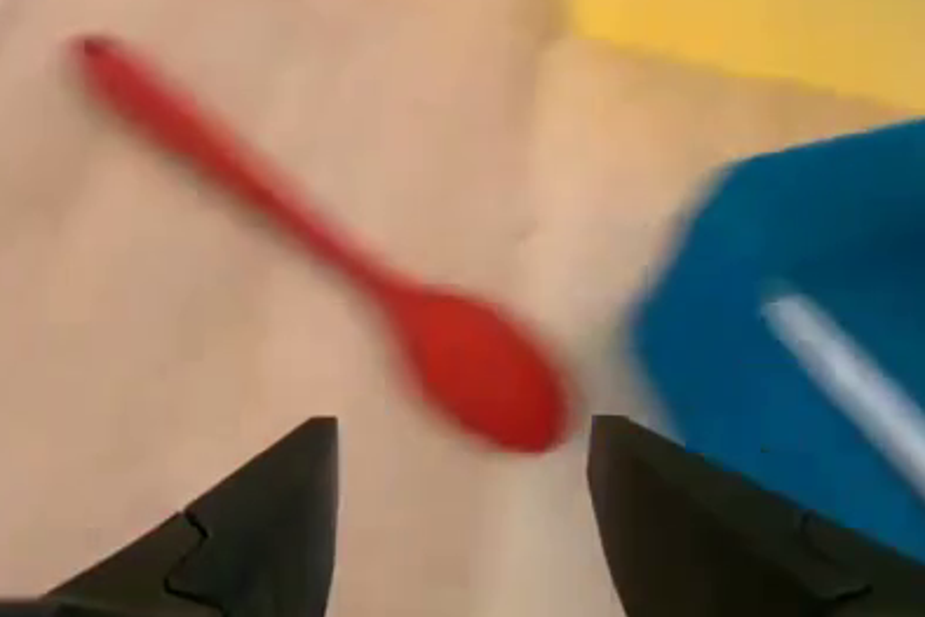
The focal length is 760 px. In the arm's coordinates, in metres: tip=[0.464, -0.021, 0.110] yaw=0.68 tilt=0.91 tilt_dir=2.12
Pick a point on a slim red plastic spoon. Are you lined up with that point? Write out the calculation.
Slim red plastic spoon: at (313, 240)
Where the gripper would land if lowered vertically: (359, 596)
Gap right in the picture ≈ -0.019 m
Gap up in the picture ≈ 0.103 m
Picture right, in the arm's axes = (cos(yaw), sin(yaw)) = (cos(0.68), sin(0.68)) = (0.778, 0.629)
Picture up, in the arm's axes = (-sin(yaw), cos(yaw)) = (-0.629, 0.778)
Move = gap right × picture right + gap up × picture up = -0.019 × (0.778, 0.629) + 0.103 × (-0.629, 0.778) = (-0.080, 0.068) m
New position = tip + move = (0.464, -0.021) + (-0.080, 0.068) = (0.384, 0.047) m
Distance to move = √((-0.080)² + 0.068²) = 0.105 m
Lined up (within 0.02 m)? 0.105 ≥ 0.02, so no
